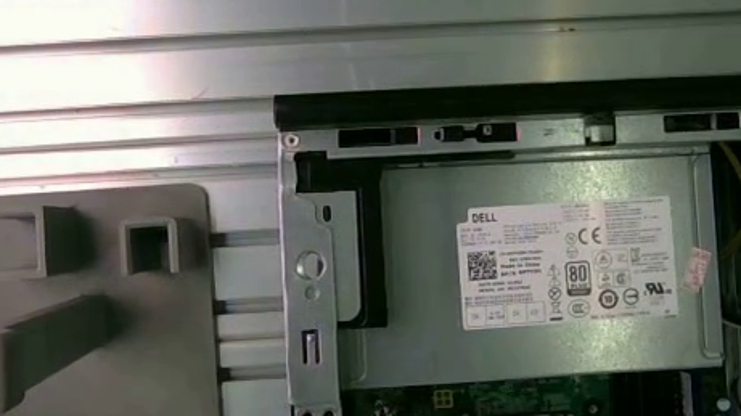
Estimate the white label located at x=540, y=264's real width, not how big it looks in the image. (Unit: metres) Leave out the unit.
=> 0.040
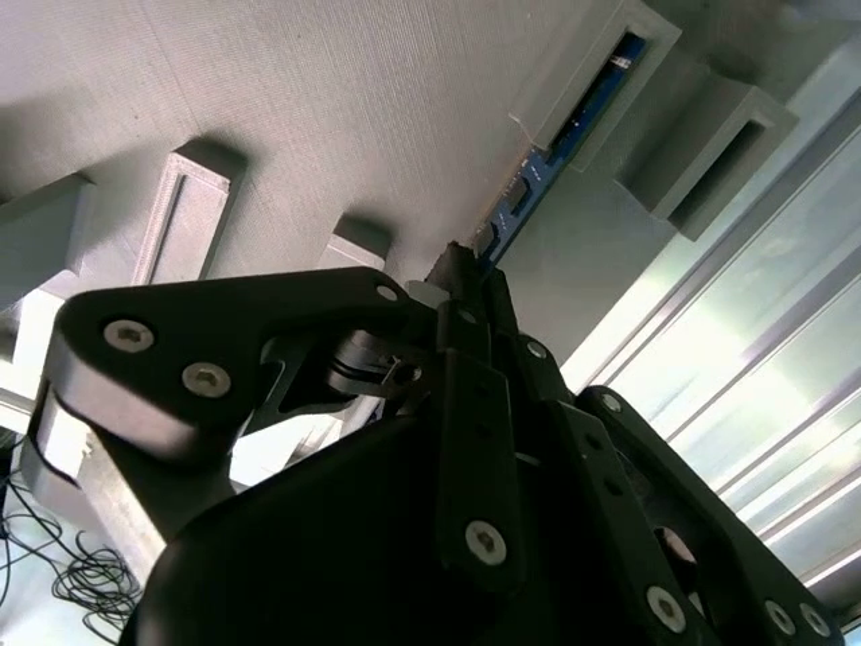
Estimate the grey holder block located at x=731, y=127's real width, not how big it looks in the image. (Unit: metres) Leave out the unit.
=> 0.024
